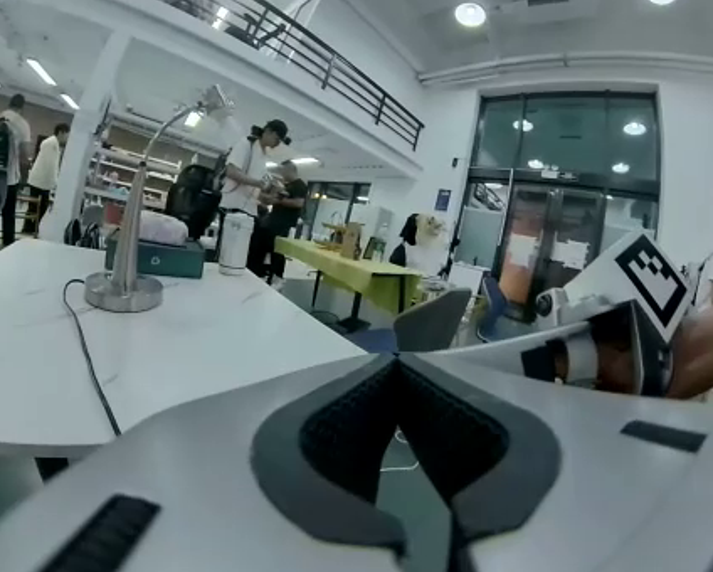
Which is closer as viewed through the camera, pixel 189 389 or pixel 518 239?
pixel 189 389

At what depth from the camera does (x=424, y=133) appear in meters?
4.81

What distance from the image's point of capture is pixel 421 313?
37.73 inches

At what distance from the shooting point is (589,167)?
2.89 m

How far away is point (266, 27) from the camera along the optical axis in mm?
2442

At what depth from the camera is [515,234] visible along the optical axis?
3.93 meters

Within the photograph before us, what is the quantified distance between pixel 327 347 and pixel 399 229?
16.881 ft

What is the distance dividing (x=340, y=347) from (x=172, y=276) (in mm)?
467

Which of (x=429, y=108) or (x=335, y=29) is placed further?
(x=429, y=108)

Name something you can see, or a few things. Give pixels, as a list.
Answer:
- dark cord [93,365]
- silver desk lamp [126,231]

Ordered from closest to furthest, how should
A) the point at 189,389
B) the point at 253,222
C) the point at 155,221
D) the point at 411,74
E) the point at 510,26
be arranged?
1. the point at 189,389
2. the point at 155,221
3. the point at 253,222
4. the point at 510,26
5. the point at 411,74

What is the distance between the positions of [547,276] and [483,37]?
498.2 cm

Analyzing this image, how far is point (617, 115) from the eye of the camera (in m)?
2.34

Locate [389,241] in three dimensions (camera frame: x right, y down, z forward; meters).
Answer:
(0.720, -0.979, 5.547)

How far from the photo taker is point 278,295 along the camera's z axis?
0.69m

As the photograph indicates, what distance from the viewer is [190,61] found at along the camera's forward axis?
6.266 feet

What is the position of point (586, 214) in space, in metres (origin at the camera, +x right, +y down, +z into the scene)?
(3.730, -1.012, 3.047)

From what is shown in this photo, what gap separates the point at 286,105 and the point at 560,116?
4.80 m
